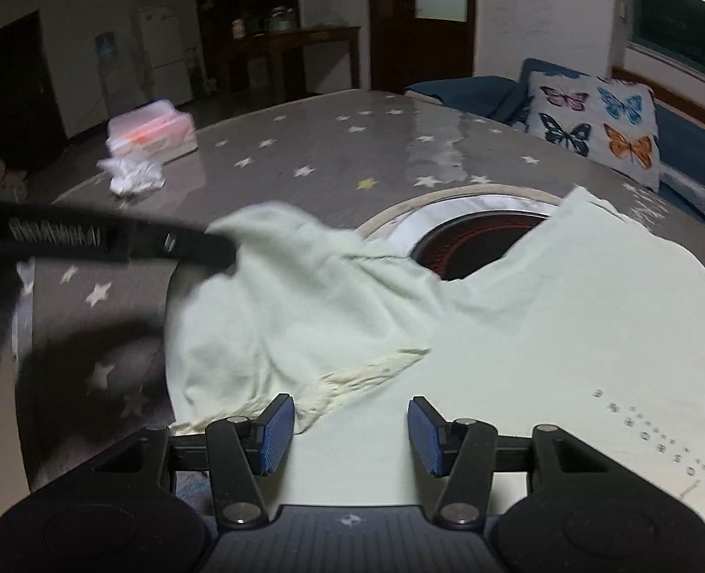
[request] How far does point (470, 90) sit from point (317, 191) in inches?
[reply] 54.9 in
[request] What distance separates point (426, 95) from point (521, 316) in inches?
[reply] 53.2 in
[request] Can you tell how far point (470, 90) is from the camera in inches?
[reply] 54.4 in
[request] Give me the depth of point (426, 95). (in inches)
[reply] 51.4 in
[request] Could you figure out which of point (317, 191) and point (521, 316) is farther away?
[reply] Point (317, 191)
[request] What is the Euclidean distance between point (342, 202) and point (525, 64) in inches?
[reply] 71.9 in
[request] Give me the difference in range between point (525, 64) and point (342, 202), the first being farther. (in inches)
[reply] 46.1 in
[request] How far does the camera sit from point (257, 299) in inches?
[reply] 6.5 in
